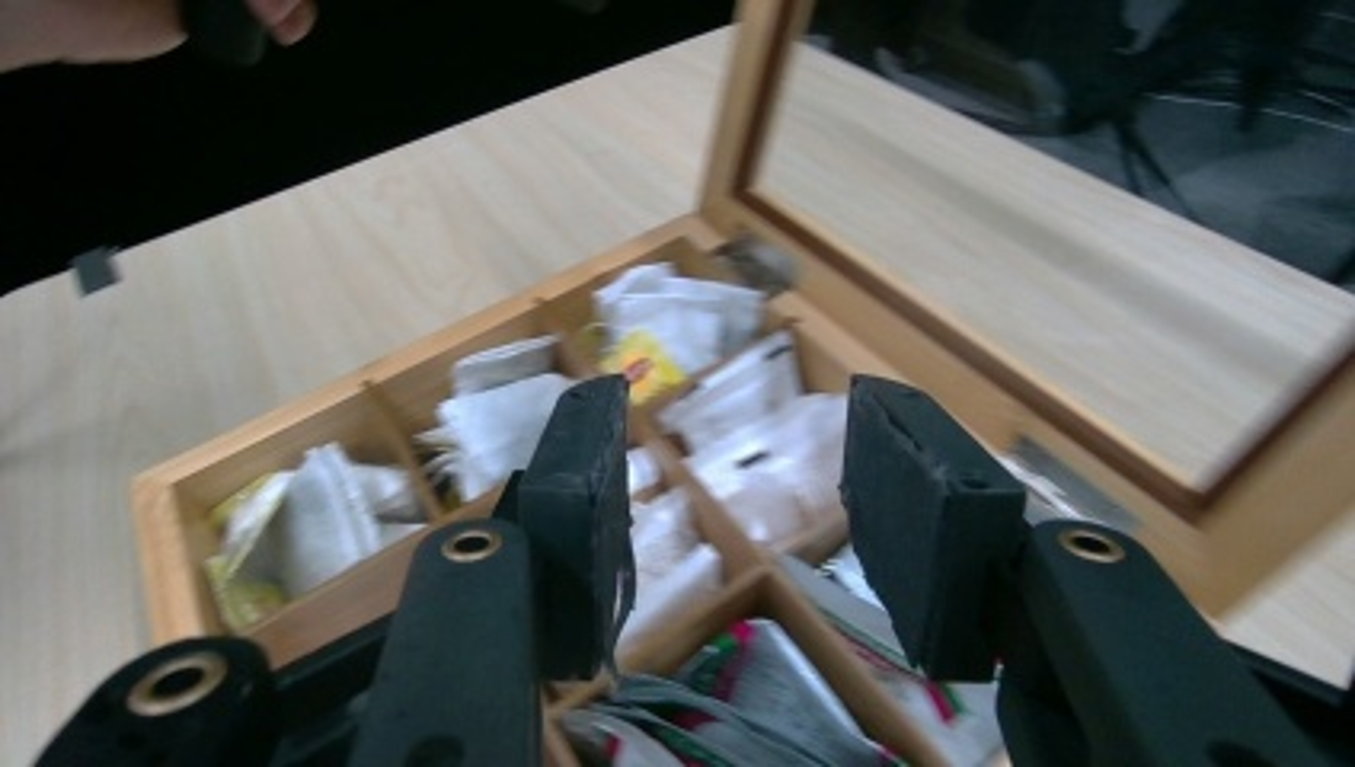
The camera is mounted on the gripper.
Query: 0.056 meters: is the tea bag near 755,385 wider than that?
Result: No.
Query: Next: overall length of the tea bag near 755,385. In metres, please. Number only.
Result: 0.053
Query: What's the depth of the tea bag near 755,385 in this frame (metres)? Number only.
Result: 0.245
